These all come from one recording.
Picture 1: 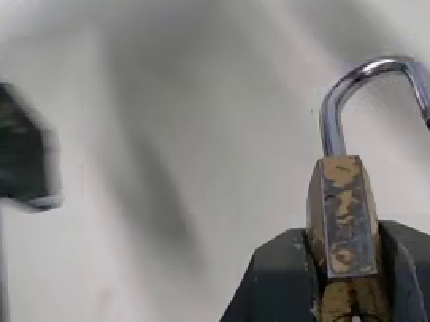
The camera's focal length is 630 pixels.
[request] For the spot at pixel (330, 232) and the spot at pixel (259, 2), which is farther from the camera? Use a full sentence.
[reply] In this photo, of the spot at pixel (330, 232) and the spot at pixel (259, 2), the more distant one is the spot at pixel (259, 2).
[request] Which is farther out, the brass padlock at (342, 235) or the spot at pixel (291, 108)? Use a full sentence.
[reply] Given the brass padlock at (342, 235) and the spot at pixel (291, 108), the farther one from the lens is the spot at pixel (291, 108).
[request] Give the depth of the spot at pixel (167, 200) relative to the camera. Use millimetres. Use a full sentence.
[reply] In this image, the depth of the spot at pixel (167, 200) is roughly 212 millimetres.
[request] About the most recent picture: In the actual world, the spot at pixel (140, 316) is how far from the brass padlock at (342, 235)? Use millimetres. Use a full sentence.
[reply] In the real scene, the spot at pixel (140, 316) and the brass padlock at (342, 235) are separated by 123 millimetres, point to point.
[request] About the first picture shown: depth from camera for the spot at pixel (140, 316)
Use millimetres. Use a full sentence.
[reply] The spot at pixel (140, 316) lies at roughly 195 millimetres from the camera.
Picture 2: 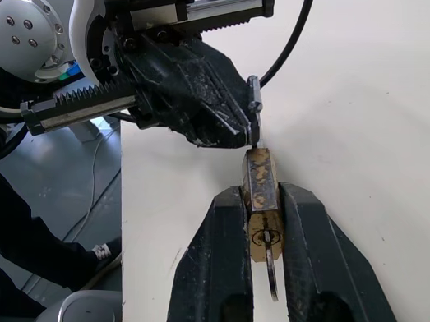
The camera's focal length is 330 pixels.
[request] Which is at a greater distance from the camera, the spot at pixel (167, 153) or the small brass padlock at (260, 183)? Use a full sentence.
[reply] Ranking the spot at pixel (167, 153) and the small brass padlock at (260, 183) by depth, the farther comes out as the spot at pixel (167, 153).
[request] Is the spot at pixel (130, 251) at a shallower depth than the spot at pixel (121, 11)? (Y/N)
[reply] N
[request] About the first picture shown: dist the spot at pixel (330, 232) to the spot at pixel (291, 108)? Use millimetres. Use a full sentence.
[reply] Going straight from the spot at pixel (330, 232) to the spot at pixel (291, 108) covers 116 millimetres.
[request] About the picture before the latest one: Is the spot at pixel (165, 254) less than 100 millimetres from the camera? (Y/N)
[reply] N
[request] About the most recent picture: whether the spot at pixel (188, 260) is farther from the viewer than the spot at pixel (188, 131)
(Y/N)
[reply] N
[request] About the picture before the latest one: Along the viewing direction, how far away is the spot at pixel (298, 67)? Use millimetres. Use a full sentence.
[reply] From the lens, the spot at pixel (298, 67) is about 206 millimetres away.
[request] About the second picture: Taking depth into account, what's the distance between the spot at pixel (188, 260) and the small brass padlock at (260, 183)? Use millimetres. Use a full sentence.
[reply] Between the spot at pixel (188, 260) and the small brass padlock at (260, 183), the distance is 31 millimetres.
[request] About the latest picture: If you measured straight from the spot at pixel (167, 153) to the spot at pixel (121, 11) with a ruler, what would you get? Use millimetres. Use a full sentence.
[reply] A string stretched from the spot at pixel (167, 153) to the spot at pixel (121, 11) would measure 195 millimetres.
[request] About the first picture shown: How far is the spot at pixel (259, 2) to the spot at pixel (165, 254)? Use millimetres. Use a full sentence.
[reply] In the real scene, the spot at pixel (259, 2) and the spot at pixel (165, 254) are separated by 100 millimetres, point to point.
